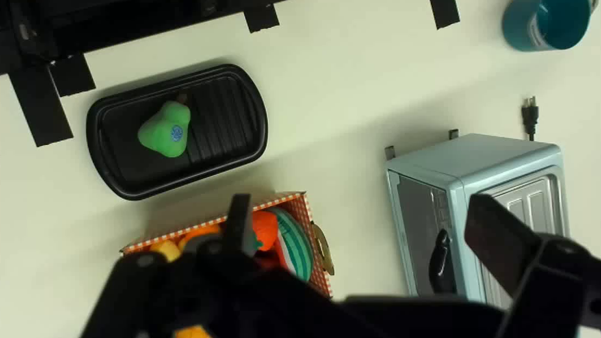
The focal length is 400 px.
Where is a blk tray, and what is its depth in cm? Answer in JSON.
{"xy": [219, 117], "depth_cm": 61.7}
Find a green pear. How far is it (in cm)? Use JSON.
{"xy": [165, 130], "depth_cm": 54.2}
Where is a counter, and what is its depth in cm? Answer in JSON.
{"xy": [327, 95], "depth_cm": 66.3}
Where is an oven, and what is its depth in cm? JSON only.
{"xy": [460, 165], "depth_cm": 54.9}
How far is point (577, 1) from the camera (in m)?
0.632
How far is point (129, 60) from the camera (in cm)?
57.7
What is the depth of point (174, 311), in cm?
11.1
